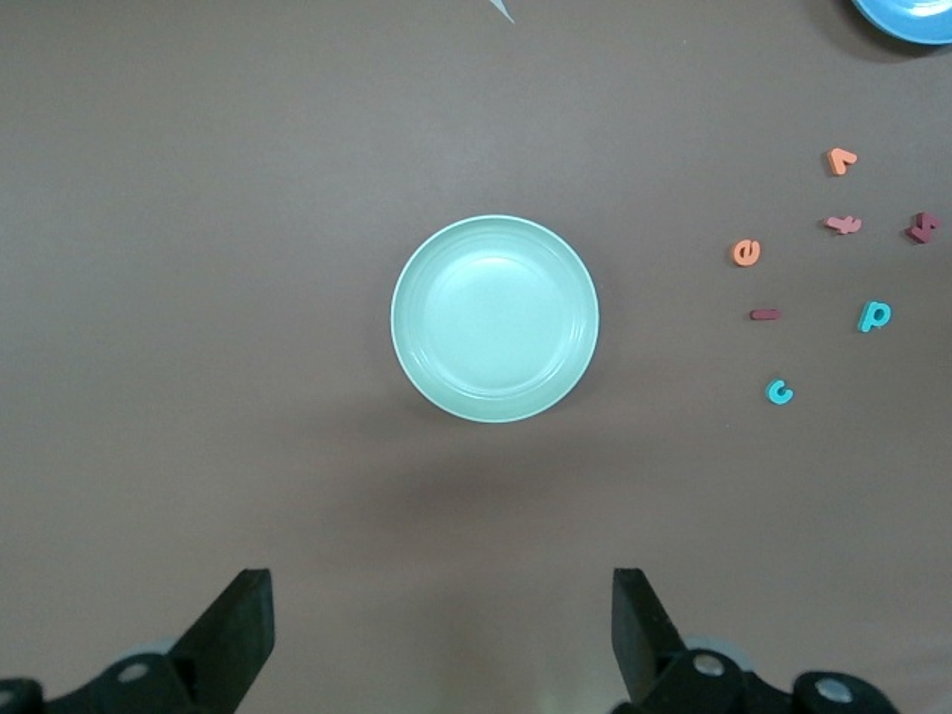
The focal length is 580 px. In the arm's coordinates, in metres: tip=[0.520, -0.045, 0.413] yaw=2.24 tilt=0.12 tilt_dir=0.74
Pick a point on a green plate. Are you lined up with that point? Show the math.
Green plate: at (494, 311)
Where the gripper would land: (466, 340)
Gap right in the picture ≈ 0.028 m
Gap up in the picture ≈ 0.027 m
Picture right, in the arm's axes = (cos(yaw), sin(yaw)) = (cos(2.24), sin(2.24)) = (-0.620, 0.784)
Picture up, in the arm's axes = (-sin(yaw), cos(yaw)) = (-0.784, -0.620)
Move = gap right × picture right + gap up × picture up = 0.028 × (-0.620, 0.784) + 0.027 × (-0.784, -0.620) = (-0.039, 0.005) m
Target = tip + move = (0.520, -0.045) + (-0.039, 0.005) = (0.481, -0.040) m
Distance to move = √((-0.039)² + 0.005²) = 0.039 m
Lined up (within 0.02 m)? 0.039 ≥ 0.02, so no
